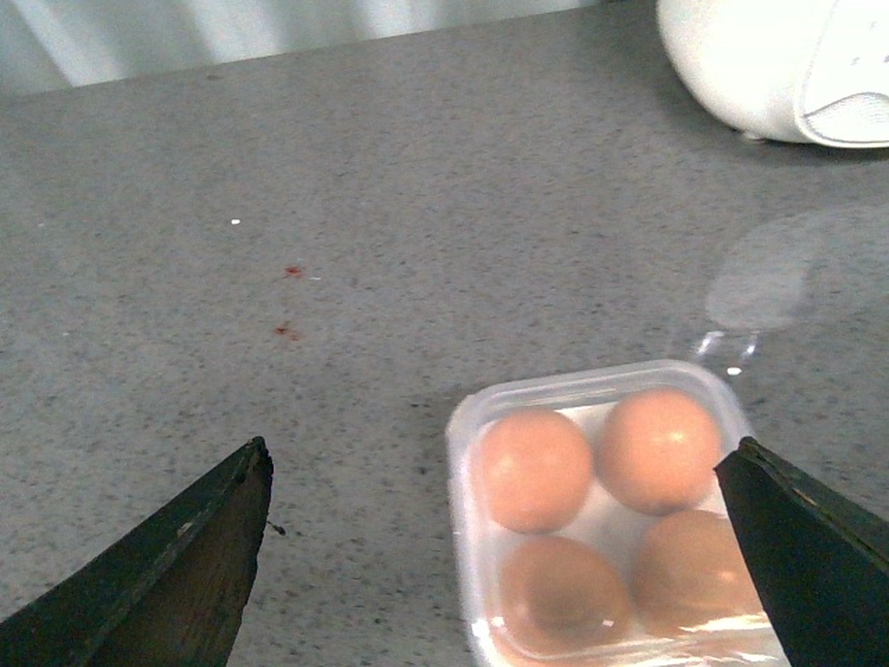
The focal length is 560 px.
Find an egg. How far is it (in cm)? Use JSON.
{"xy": [659, 445], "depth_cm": 17.8}
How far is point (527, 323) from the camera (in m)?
0.285
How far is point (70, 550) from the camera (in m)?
0.236
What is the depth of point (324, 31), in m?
0.493
